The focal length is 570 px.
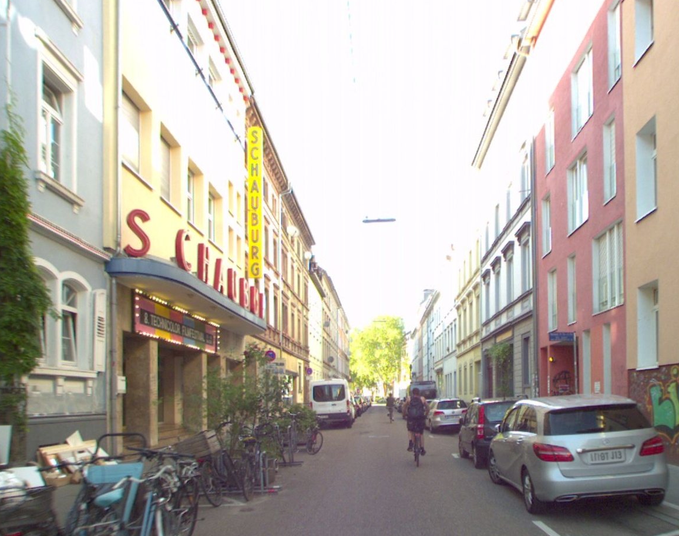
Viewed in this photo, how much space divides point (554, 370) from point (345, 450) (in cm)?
833

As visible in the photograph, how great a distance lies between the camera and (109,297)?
42.2ft

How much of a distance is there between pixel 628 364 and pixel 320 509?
28.9ft

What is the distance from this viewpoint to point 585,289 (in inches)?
638

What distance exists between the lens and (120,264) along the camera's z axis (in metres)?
13.0

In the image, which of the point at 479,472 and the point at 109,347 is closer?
the point at 479,472

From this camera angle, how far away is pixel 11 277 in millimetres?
9152

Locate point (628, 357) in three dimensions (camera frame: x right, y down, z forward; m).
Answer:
(6.70, 2.00, 12.70)

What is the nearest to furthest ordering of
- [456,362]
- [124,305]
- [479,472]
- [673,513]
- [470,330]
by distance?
[673,513] → [479,472] → [124,305] → [470,330] → [456,362]

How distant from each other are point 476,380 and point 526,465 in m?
28.3

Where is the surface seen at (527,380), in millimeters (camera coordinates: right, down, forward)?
(7820, 4521, 22716)

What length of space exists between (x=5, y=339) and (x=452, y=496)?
281 inches

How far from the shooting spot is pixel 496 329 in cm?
2739

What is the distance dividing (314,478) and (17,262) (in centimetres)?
606

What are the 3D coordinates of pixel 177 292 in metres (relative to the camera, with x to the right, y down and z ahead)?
(-4.08, 0.70, 15.00)

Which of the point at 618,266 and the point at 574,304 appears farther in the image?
the point at 574,304

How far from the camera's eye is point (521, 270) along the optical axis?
24.1 m

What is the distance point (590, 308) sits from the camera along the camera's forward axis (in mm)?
15675

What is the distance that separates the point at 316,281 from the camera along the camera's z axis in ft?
169

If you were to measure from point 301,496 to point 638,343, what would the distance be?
8474 mm

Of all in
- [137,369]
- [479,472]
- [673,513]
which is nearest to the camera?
[673,513]

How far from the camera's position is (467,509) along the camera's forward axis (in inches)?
281

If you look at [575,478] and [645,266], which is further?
[645,266]
